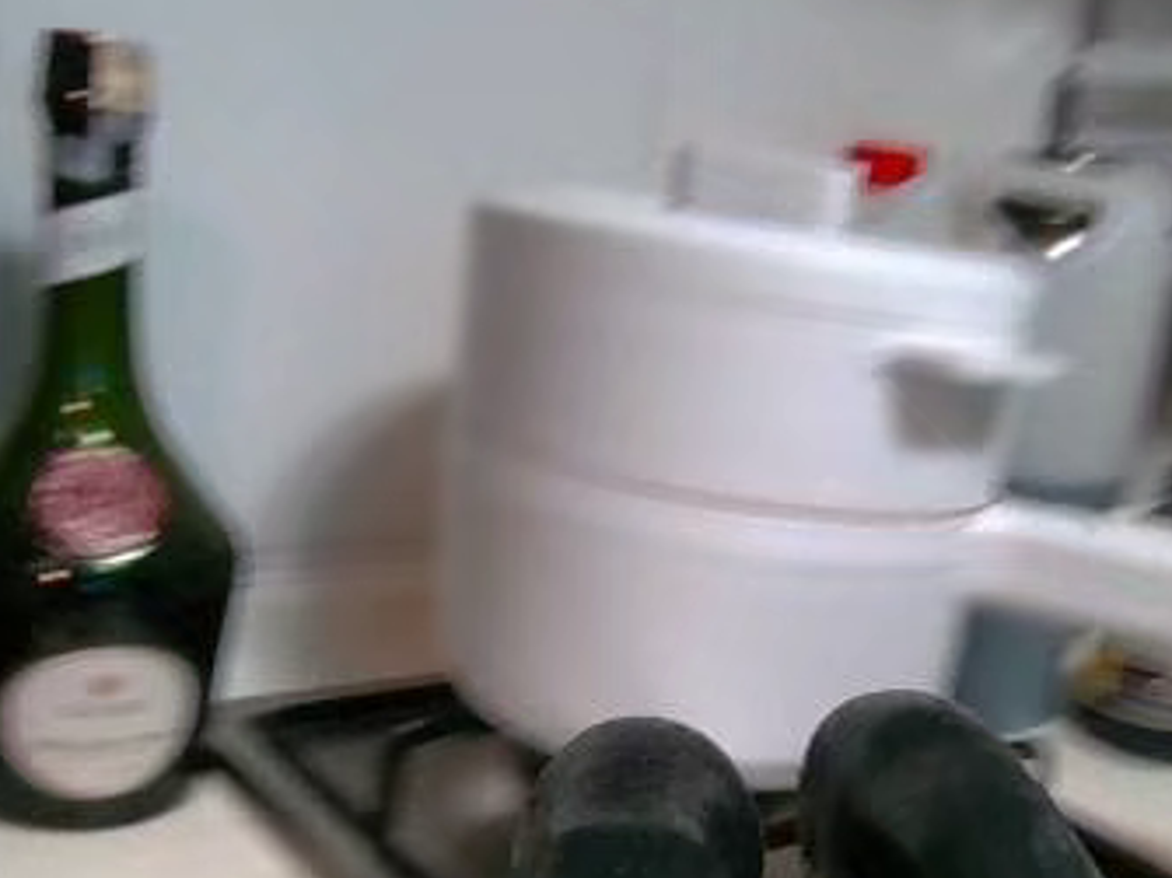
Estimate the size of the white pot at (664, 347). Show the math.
Physical size ≈ 17.9 cm
Edge pixels: (472, 315), (1020, 406)
Size in pixels = √((1020 − 472)² + (406 − 315)²) = 556 px
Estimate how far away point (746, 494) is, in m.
0.424
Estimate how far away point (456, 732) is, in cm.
54.3
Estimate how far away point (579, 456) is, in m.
0.433
